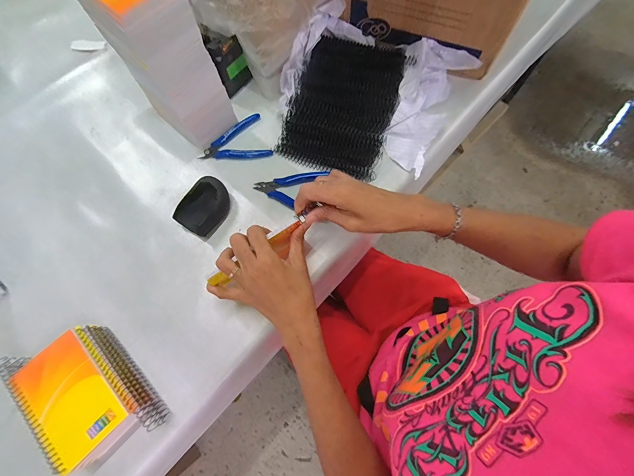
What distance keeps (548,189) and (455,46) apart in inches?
41.32

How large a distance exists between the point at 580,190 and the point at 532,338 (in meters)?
1.358

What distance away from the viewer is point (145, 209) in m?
0.477

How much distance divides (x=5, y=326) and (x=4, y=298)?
0.041 metres

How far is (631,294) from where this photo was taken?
0.692 feet

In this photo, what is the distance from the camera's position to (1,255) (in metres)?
0.450

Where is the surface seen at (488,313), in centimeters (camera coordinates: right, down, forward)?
(16.5, 7.2, 29.4)

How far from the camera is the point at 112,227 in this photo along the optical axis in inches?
18.45

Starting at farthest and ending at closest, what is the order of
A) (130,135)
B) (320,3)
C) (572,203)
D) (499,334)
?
1. (572,203)
2. (130,135)
3. (320,3)
4. (499,334)

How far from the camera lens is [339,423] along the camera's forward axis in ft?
1.081

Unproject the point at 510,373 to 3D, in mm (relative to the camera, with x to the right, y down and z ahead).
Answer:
(150, 105, 238)

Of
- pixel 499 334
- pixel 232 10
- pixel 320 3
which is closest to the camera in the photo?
pixel 499 334

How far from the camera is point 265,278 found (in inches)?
13.77

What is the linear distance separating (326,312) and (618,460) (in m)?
0.497

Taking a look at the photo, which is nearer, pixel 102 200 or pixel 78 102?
pixel 102 200

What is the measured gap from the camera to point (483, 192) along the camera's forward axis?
50.96 inches

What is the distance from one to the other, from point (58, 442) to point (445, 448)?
0.388 meters

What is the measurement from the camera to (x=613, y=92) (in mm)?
1334

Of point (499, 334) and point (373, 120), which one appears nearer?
point (499, 334)

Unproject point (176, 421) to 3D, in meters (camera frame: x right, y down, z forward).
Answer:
(-0.172, 0.225, 0.375)

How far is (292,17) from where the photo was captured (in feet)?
1.421

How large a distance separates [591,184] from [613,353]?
1.418 m

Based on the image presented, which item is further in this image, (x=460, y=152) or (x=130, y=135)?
(x=460, y=152)
